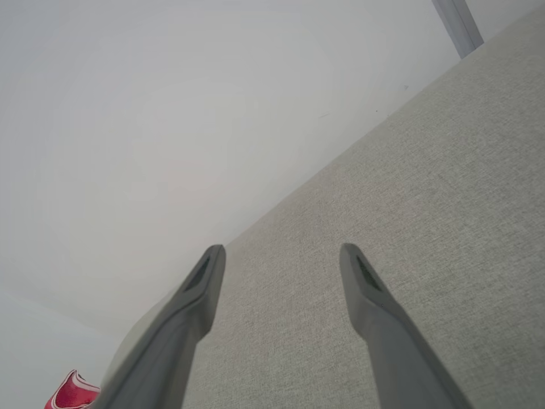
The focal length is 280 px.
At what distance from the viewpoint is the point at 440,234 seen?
0.210 m

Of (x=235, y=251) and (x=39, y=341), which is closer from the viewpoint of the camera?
(x=235, y=251)

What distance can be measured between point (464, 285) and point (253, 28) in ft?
1.675

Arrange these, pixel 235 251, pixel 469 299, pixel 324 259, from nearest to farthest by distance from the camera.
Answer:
pixel 469 299 → pixel 324 259 → pixel 235 251

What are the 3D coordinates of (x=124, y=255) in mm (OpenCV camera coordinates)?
(-405, 142, 774)

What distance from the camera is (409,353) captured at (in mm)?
64

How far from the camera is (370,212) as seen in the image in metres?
0.278

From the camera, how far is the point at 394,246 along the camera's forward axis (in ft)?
0.764

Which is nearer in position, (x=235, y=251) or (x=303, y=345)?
(x=303, y=345)

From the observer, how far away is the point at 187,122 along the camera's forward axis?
0.585 metres

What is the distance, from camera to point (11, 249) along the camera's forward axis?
771 mm

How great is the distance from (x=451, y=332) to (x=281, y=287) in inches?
6.70

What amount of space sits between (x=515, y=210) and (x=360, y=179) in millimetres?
165

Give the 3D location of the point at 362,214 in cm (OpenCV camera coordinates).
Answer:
(9.1, 1.0, 28.6)

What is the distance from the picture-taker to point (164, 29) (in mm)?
500

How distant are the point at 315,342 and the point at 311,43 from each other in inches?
19.37

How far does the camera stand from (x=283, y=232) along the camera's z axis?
1.250ft

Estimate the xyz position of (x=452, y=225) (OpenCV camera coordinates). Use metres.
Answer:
(0.135, 0.016, 0.207)

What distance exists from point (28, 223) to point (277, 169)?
66.5 cm

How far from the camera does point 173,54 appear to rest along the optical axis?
0.520 metres

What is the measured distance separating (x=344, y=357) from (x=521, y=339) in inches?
4.31

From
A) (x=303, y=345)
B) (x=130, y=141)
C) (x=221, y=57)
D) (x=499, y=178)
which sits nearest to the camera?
(x=499, y=178)

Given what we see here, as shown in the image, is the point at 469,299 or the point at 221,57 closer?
the point at 469,299
